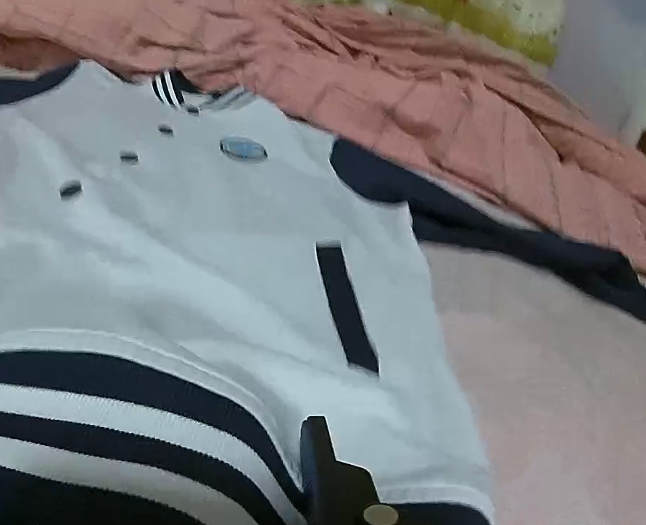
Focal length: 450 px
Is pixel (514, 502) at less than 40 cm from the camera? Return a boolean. true
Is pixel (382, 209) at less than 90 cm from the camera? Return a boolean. true
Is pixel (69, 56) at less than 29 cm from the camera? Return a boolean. false
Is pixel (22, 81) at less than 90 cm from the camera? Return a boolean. true
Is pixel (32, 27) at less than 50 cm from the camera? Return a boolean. false
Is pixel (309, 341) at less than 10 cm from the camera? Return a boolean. false
